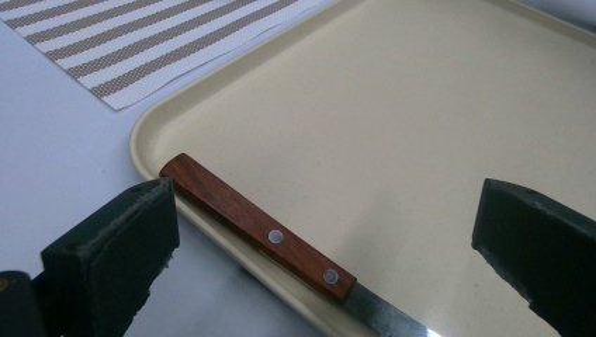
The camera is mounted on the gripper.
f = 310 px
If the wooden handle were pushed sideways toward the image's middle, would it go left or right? Right
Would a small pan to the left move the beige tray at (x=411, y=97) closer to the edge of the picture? Yes
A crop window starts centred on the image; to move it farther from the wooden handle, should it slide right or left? Right
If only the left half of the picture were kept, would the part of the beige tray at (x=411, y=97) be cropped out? Yes
